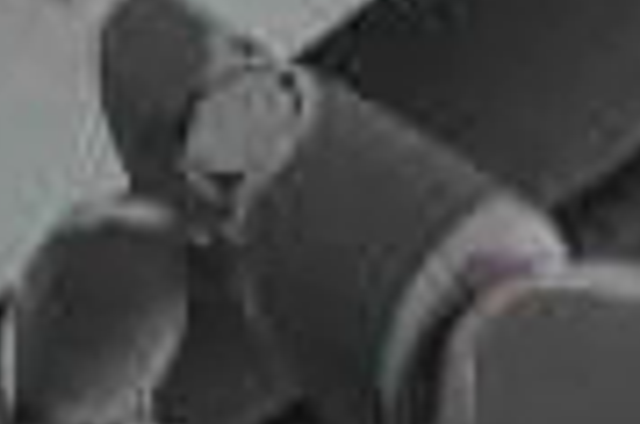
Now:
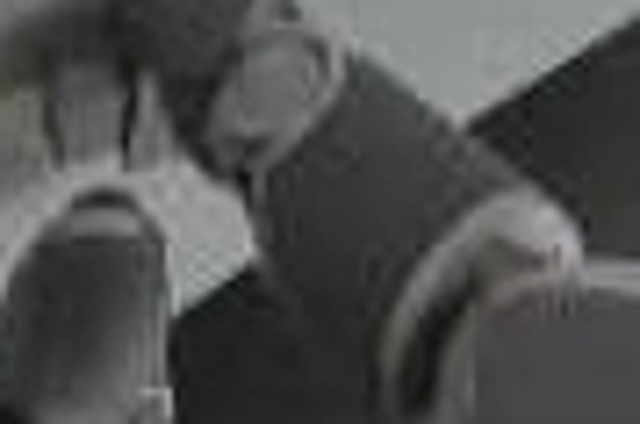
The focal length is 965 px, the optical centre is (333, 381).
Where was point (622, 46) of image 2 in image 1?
out of view
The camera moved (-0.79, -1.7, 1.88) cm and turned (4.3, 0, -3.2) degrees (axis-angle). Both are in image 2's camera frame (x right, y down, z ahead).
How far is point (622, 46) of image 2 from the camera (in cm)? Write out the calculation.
In image 1: out of view, so can't triangulate
Estimated depth ≈ 25.2 cm
